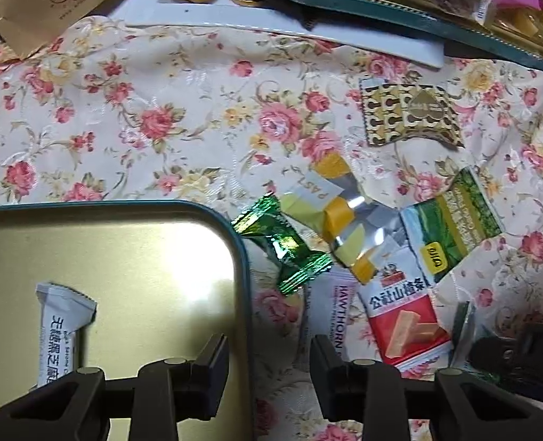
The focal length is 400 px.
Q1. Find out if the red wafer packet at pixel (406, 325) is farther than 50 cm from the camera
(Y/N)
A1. N

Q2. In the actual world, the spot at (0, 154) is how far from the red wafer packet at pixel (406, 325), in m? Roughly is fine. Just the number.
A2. 0.30

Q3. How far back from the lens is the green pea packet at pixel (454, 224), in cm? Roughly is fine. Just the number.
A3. 24

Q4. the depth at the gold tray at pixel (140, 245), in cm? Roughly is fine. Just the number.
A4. 23

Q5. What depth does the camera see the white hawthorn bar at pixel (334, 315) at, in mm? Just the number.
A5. 222

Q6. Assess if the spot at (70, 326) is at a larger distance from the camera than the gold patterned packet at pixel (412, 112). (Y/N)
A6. N

